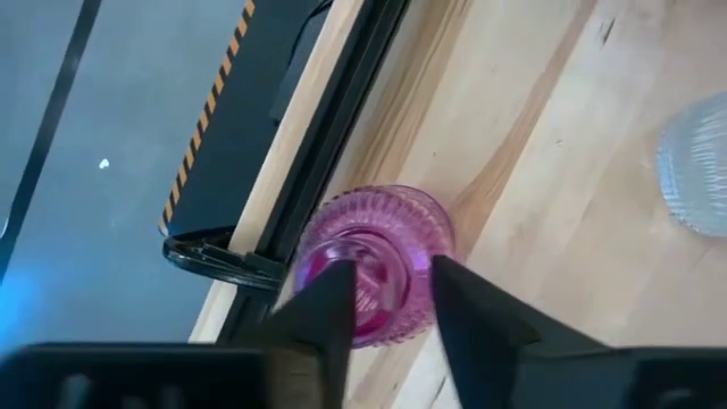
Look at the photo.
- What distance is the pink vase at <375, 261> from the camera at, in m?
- 0.108 metres
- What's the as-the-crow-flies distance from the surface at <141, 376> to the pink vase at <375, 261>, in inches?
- 3.1 inches
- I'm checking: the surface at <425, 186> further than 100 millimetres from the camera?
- Yes
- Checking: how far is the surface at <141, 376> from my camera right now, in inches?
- 1.3 inches
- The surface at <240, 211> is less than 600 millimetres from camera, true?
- Yes
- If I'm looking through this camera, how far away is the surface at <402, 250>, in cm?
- 11.0 centimetres
